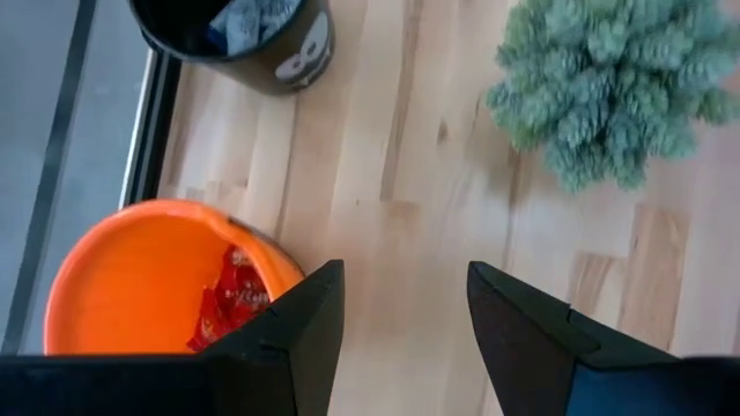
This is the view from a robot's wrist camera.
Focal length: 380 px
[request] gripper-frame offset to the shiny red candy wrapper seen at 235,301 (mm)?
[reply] About 129 mm to the left, 126 mm down and 177 mm forward.
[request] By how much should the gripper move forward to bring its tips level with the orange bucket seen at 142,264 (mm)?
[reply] That'd be 156 mm.
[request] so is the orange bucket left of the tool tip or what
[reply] yes
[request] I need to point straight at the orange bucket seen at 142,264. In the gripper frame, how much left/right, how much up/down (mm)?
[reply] In the gripper's own frame, pointing the fingers straight at the orange bucket seen at 142,264 calls for a shift of 187 mm to the left and 79 mm down.
